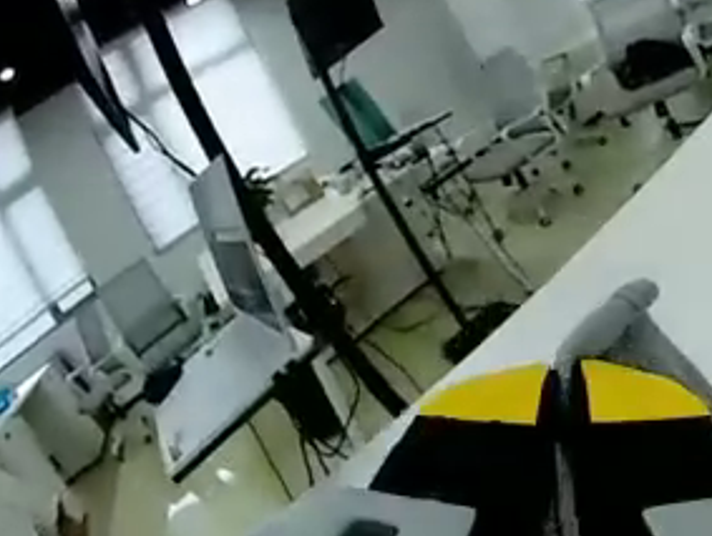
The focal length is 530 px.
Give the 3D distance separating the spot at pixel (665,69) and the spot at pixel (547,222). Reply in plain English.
They're about 1096 mm apart.
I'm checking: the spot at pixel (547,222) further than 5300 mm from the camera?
no
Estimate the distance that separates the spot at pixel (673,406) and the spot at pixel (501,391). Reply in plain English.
My estimate is 33 mm.
